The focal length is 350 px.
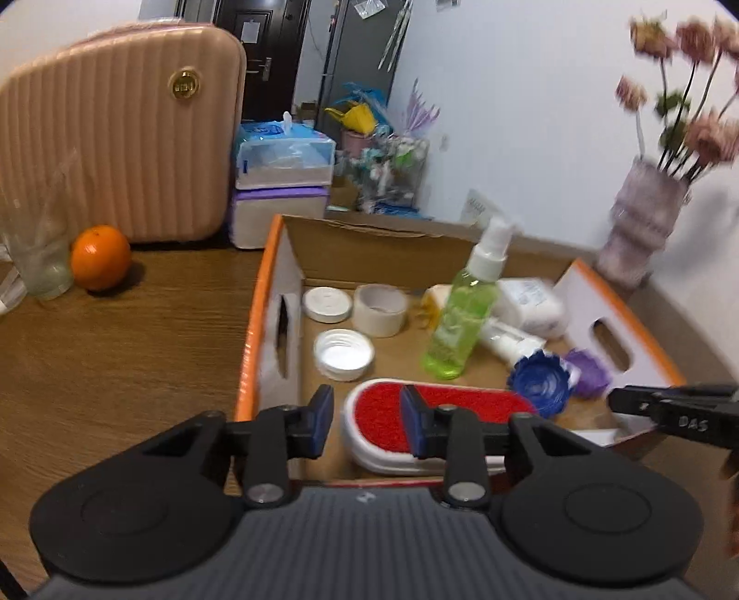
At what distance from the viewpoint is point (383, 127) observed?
201.7 centimetres

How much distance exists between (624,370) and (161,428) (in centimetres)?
38.2

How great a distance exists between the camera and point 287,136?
0.314 m

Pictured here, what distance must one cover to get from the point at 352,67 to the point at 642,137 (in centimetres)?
240.6

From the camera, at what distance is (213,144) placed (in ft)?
0.900

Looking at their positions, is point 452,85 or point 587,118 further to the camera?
point 452,85

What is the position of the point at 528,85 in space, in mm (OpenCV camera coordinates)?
(602, -844, 1001)

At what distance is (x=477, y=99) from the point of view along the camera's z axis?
133.6cm

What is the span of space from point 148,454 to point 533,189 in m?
1.258

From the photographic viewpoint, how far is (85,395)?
0.175m

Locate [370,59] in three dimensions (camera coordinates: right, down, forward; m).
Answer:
(0.011, -1.992, 2.238)

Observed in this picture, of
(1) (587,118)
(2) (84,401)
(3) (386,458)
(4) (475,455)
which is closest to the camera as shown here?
(4) (475,455)

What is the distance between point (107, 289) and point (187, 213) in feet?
0.368

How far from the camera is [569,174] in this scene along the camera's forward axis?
889 millimetres

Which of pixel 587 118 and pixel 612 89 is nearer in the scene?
pixel 612 89

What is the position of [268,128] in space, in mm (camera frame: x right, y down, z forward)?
(-109, -195, 325)

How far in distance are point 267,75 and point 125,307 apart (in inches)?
171.75

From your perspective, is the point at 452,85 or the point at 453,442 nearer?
the point at 453,442

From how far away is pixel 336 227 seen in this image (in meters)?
0.288

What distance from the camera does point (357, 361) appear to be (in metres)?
0.238

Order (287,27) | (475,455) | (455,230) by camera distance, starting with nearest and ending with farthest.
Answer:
(475,455) → (455,230) → (287,27)

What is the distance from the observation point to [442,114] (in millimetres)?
1655

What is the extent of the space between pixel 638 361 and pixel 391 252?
25.9cm
